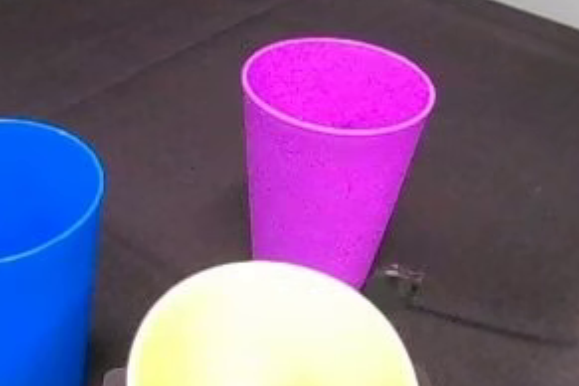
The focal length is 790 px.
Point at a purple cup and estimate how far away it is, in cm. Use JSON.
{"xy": [337, 106], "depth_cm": 29.7}
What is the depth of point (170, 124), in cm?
38.3
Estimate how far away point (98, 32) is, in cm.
45.9
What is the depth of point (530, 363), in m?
0.27
